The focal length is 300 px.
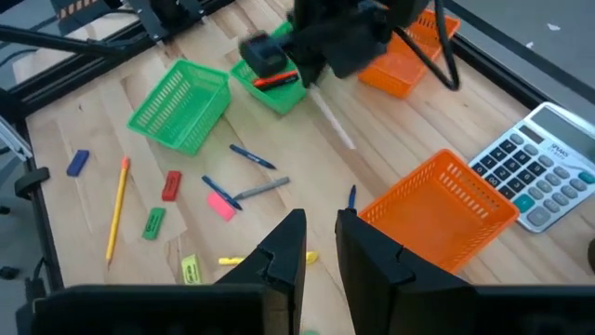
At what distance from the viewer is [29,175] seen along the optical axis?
529 mm

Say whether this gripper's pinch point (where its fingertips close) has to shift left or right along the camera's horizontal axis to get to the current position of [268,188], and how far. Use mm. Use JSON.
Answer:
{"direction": "left", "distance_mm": 52}

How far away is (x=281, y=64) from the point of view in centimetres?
32.5

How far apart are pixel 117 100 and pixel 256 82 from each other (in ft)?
0.942

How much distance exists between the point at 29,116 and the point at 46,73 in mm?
95

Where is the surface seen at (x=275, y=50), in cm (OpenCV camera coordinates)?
(-2.1, -12.7, 32.1)

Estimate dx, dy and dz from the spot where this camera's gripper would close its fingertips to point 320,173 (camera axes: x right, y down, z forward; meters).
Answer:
(0.027, -0.013, 0.349)

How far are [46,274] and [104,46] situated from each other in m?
0.429

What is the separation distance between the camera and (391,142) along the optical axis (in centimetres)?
46.3

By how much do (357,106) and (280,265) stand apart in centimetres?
46.6

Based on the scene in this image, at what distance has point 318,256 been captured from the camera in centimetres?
40.6

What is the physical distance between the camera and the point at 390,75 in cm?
45.5

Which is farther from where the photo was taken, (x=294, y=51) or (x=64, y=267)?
(x=64, y=267)

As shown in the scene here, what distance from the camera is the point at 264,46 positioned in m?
0.320

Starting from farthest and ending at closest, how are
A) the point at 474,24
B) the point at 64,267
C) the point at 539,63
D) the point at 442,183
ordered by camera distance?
the point at 474,24
the point at 539,63
the point at 64,267
the point at 442,183

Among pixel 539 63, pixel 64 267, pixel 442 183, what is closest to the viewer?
pixel 442 183

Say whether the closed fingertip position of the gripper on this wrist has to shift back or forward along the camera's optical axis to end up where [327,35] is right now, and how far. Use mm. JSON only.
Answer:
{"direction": "forward", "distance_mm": 203}

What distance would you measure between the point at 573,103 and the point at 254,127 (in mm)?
1495

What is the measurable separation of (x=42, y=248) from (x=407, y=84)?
0.619 metres

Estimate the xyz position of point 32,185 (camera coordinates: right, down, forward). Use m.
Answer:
(-0.461, 0.027, 0.522)

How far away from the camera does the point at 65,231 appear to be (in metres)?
0.479

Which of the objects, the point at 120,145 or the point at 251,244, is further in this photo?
the point at 120,145

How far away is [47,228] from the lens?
487 mm

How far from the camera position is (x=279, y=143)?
1.610 feet

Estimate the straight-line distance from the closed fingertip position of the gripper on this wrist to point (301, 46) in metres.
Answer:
0.274

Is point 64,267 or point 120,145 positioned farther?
point 120,145

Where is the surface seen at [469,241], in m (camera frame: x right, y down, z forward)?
(0.223, 0.091, 0.383)
